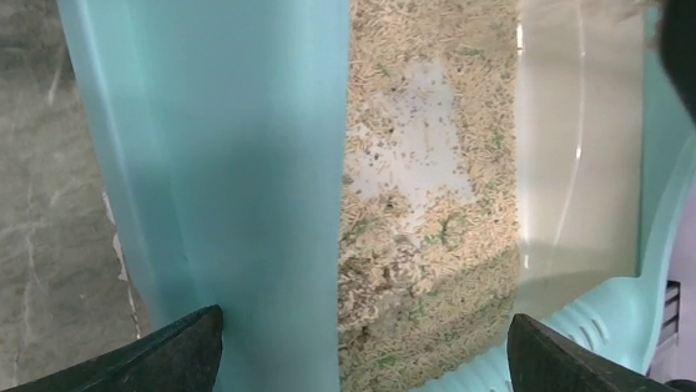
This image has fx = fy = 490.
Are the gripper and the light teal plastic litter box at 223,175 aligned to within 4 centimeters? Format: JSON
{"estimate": false}
